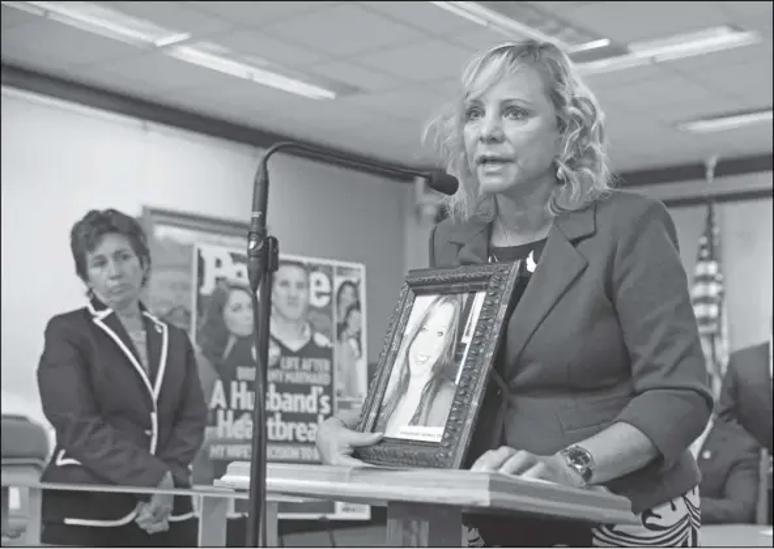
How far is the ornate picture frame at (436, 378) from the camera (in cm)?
306.4
